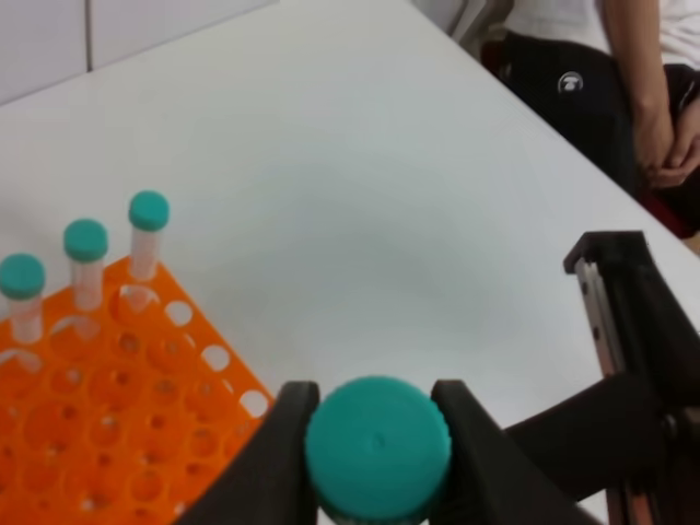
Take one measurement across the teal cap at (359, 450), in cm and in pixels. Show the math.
True span ≈ 2.1 cm
Opposite edges: (305, 450), (450, 450)
Apparent span = 450 - 305 = 145 px
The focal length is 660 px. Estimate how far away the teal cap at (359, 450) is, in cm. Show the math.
Depth = focal length · true span / apparent span = 660 · 2.1 / 145 = 9.6 cm
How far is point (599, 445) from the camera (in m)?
0.16
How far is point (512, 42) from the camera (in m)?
0.91
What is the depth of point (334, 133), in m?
0.54
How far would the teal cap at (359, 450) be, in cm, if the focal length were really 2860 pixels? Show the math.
Depth = focal length · true span / apparent span = 2860 · 2.1 / 145 = 41.4 cm
